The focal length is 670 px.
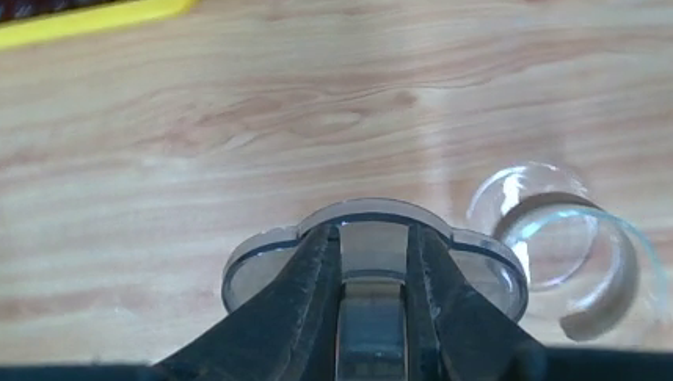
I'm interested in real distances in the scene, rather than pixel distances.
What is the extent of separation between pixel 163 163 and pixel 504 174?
0.218 meters

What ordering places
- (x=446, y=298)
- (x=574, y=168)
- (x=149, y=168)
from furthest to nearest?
(x=149, y=168)
(x=574, y=168)
(x=446, y=298)

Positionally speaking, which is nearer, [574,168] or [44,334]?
[574,168]

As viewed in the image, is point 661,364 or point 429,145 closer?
point 661,364

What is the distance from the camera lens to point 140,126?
1.444ft

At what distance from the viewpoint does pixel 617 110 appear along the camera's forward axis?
1.324ft

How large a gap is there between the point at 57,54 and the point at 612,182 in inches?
14.28

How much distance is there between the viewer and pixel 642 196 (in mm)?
410

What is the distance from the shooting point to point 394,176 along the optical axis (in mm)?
427

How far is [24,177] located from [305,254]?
1.285 feet

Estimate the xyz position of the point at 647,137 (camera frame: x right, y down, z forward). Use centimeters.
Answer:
(19.3, -3.3, 40.4)

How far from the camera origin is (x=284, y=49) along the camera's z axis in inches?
16.58

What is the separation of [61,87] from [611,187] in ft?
1.169

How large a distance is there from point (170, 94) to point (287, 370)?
15.19 inches

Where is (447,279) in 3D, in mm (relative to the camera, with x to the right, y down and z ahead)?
(18, 14, 105)

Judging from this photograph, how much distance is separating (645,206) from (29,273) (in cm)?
40.6

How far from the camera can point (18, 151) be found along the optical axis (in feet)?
1.484

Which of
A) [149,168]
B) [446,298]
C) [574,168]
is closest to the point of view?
[446,298]

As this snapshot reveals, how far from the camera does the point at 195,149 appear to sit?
0.438m

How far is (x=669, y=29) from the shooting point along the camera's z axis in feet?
1.286

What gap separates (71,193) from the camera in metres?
0.453

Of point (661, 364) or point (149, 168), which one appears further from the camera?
point (149, 168)

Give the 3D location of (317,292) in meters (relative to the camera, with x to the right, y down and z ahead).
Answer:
(-0.003, 0.015, 0.101)
